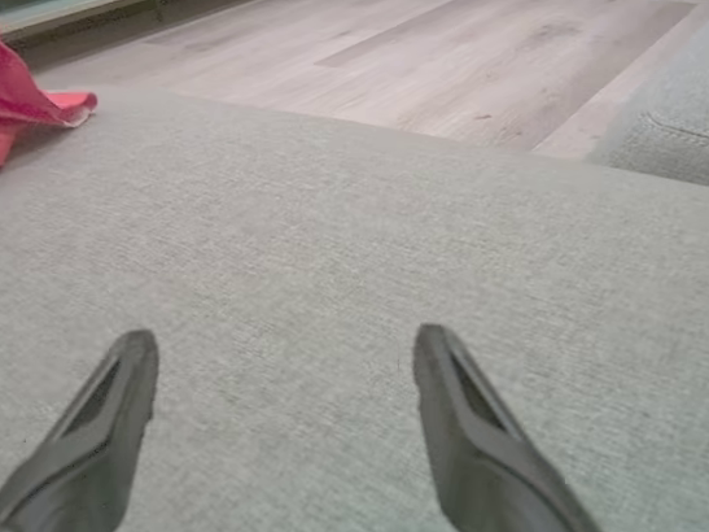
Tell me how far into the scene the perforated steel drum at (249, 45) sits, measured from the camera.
I don't see the perforated steel drum anywhere in the frame.

For this image, determine the depth of the surface at (405, 252).
Around 22.5 centimetres.

What's the depth of the pale wood floor at (432, 39) in this frame?
Around 185.2 centimetres.

Which lies at a shorter distance from the camera: the grey sofa cushion at (353, 245) or the surface at (82, 450)?
The surface at (82, 450).

Check whether the distance from the camera to the surface at (595, 222) exceeds 10 centimetres. (Y/N)
Y.

